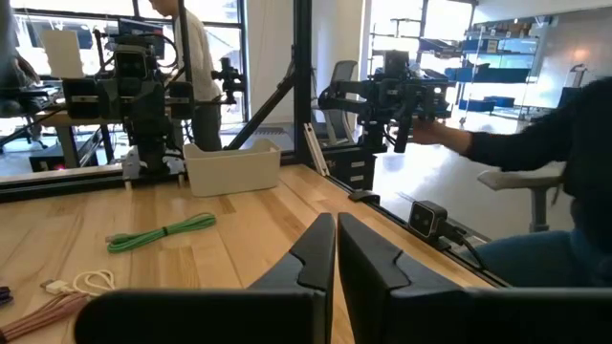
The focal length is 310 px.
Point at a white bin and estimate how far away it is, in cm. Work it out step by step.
Location: (226, 171)
Opposite edges: (188, 171), (279, 164)
Apparent size = √((279 - 188)² + (171 - 164)²) = 91 px
Physical size ≈ 18.1 cm
Distance = focal length · physical size / apparent size = 310 · 18.1 / 91 = 61.7 cm
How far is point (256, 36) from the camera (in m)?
3.697
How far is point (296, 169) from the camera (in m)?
0.794
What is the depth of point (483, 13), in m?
3.697
